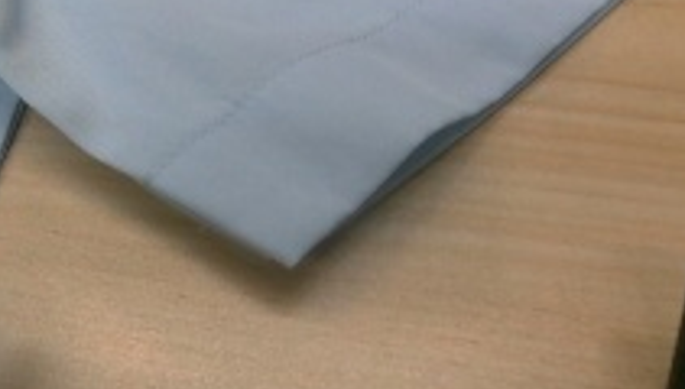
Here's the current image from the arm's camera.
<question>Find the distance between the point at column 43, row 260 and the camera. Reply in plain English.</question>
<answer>I'd estimate 4.1 inches.</answer>
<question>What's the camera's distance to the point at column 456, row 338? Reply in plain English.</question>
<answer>4.2 inches, roughly.</answer>
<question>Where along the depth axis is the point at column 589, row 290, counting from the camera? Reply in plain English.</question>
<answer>It's roughly 4.4 inches from the lens.</answer>
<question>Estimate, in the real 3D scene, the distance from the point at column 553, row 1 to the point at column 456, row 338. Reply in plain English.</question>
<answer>About 2.8 inches apart.</answer>
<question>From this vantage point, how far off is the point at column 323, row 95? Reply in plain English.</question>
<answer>It's about 4.8 inches away.</answer>
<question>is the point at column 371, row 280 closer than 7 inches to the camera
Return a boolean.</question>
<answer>true</answer>
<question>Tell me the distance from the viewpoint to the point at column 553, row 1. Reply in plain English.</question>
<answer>The camera is 5.5 inches from the point at column 553, row 1.</answer>
